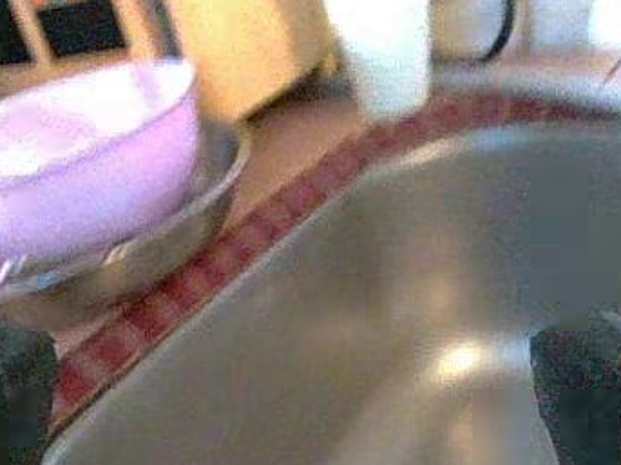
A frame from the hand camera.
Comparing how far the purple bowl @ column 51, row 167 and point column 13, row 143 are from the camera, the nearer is the purple bowl @ column 51, row 167.
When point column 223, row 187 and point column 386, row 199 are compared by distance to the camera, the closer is point column 223, row 187.
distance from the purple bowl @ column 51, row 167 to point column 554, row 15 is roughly 30 centimeters
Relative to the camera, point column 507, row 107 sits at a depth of 37 centimeters.
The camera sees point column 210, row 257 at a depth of 30 centimeters.
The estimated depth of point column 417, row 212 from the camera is 38 centimeters.
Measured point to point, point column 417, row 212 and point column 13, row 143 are 20 centimeters apart.
